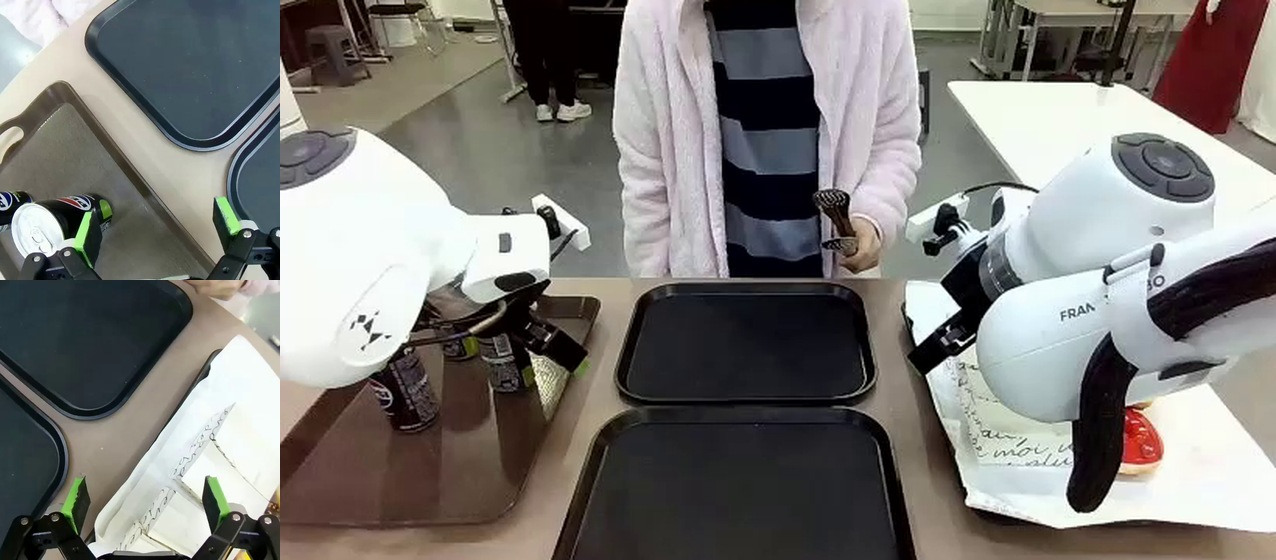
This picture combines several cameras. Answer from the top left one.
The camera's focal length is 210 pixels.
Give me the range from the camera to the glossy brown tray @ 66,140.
approximately 26.9 cm
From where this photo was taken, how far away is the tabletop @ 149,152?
approximately 24.9 cm
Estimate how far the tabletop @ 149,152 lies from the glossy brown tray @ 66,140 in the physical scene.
approximately 11.2 cm
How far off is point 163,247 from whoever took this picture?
approximately 22.6 cm
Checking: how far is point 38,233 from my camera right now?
approximately 13.6 cm
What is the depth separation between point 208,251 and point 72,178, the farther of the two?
approximately 4.3 cm
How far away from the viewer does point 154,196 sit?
approximately 23.1 cm
